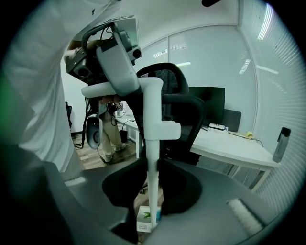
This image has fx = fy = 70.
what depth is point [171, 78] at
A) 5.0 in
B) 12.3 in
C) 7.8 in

B

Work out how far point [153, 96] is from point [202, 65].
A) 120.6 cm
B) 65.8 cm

A

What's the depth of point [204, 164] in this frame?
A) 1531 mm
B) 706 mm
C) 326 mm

B

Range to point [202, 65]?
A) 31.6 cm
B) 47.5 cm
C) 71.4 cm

C

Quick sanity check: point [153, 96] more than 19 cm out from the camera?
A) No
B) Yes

A

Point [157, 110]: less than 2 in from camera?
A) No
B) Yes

A

